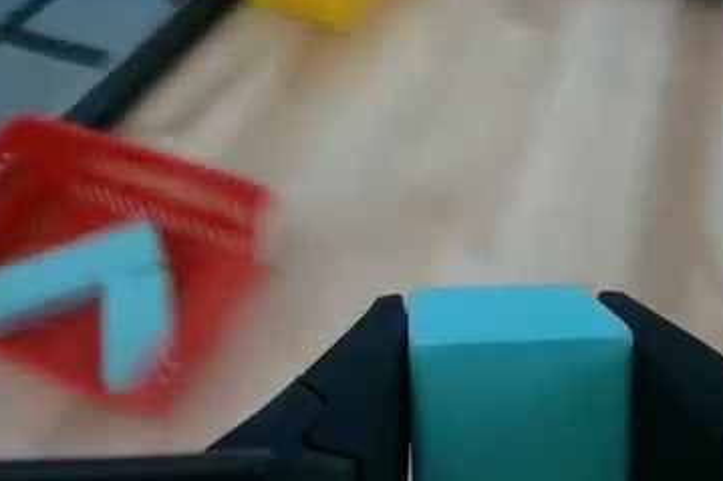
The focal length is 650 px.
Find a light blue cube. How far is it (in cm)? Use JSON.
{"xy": [516, 411], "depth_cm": 8.4}
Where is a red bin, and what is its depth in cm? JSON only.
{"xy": [59, 240], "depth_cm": 34.3}
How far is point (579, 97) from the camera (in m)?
0.423
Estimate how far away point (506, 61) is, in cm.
44.7
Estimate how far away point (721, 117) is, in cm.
41.3
